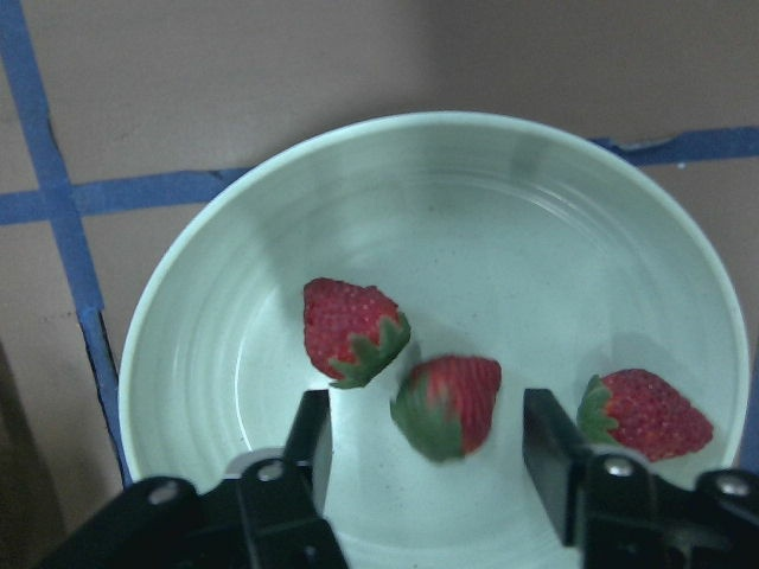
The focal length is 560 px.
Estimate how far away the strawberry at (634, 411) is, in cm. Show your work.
Actual span ≈ 4.1 cm
Edges: (584, 395), (712, 436)
Span in the image = √((712 − 584)² + (436 − 395)²) = 134 px
Depth = focal length × actual span ÷ span in the image = 560 × 4.1 ÷ 134 = 17.1 cm
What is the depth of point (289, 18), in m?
0.16
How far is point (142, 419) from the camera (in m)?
0.18
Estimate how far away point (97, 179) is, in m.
0.17
